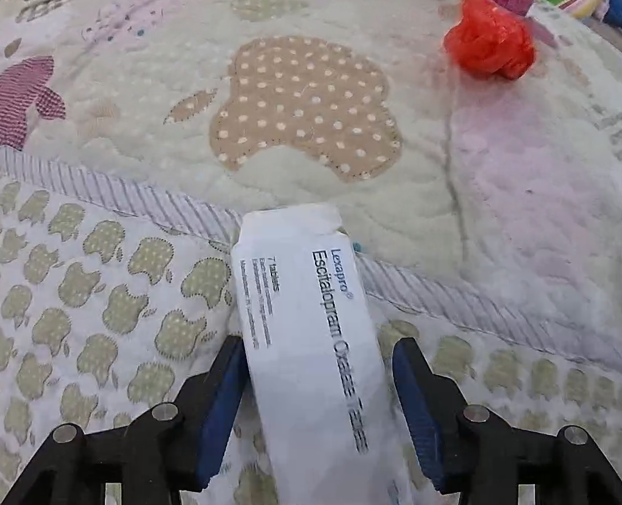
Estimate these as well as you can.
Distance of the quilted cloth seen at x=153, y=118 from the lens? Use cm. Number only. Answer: 16.4
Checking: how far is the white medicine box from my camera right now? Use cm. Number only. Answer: 10.3
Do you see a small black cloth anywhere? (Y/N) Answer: N
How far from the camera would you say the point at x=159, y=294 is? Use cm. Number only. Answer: 13.0
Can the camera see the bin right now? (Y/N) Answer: N
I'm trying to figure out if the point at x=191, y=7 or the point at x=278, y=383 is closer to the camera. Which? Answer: point at x=278, y=383
